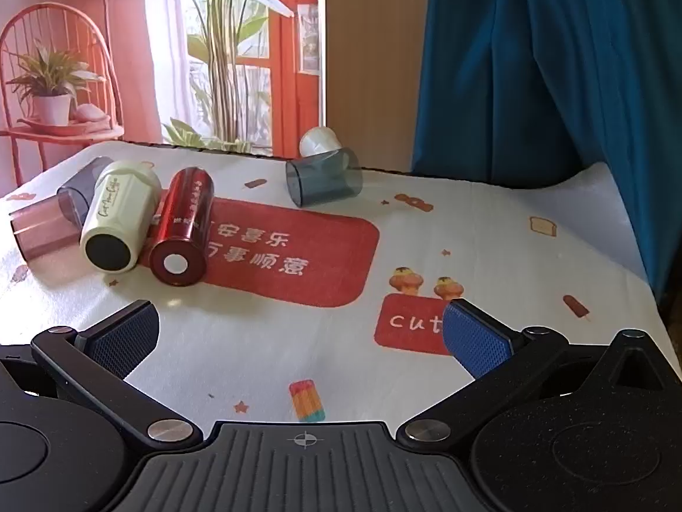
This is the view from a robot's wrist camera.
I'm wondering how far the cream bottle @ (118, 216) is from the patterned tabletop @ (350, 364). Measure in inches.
Around 11.4 inches.

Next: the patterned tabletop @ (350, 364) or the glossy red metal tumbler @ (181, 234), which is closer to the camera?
The patterned tabletop.

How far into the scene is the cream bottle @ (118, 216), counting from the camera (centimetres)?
Around 45.1 centimetres.

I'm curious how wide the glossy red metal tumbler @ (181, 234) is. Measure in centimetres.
Around 6.0 centimetres.

